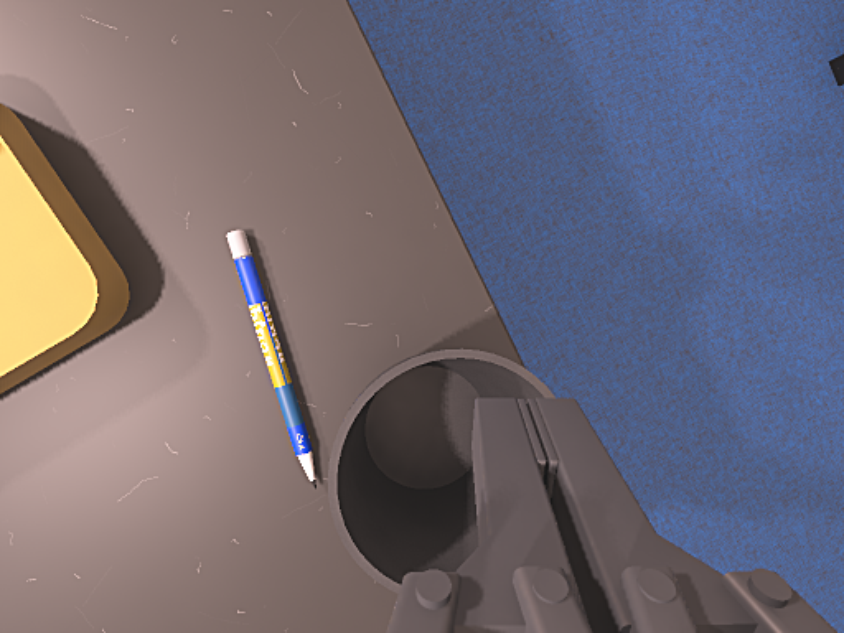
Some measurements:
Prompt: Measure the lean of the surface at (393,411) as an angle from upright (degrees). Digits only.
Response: 90

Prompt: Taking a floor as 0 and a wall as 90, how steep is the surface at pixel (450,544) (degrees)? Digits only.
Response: 81

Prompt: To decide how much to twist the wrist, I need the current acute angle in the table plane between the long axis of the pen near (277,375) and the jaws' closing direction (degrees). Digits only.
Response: 73

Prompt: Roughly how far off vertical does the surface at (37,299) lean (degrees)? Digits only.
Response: 90

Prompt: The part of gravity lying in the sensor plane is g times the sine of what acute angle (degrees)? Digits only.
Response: 8

